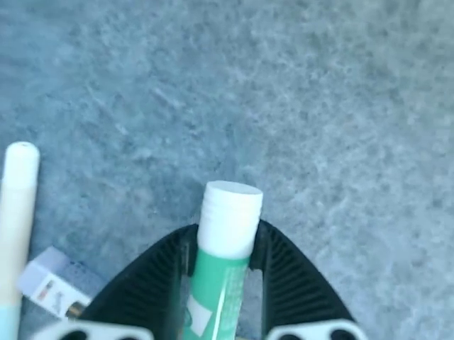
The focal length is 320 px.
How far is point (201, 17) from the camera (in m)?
0.12
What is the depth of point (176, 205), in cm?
13.6
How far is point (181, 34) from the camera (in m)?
0.12
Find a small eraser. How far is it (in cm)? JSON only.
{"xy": [46, 287], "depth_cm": 13.0}
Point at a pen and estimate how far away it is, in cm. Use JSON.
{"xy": [18, 205], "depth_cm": 12.8}
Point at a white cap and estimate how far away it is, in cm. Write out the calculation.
Pixel: (229, 205)
Opposite edges: (201, 214), (256, 225)
Size in the image = √((256 − 201)² + (225 − 214)²) = 56 px
Actual size ≈ 2.0 cm
Distance = focal length × actual size ÷ size in the image = 320 × 2.0 ÷ 56 = 11.4 cm
